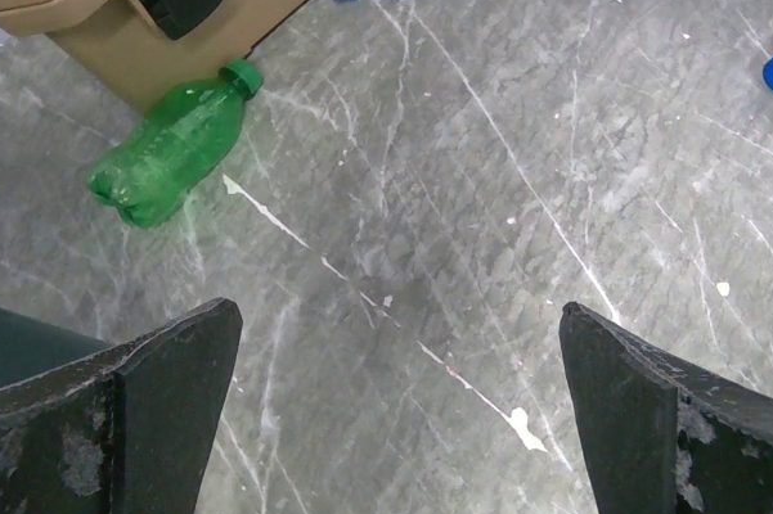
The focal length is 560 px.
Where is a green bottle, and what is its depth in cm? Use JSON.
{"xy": [174, 148], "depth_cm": 41.7}
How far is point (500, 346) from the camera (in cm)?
39.9
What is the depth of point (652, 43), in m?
0.464
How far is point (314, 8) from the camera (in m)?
0.502
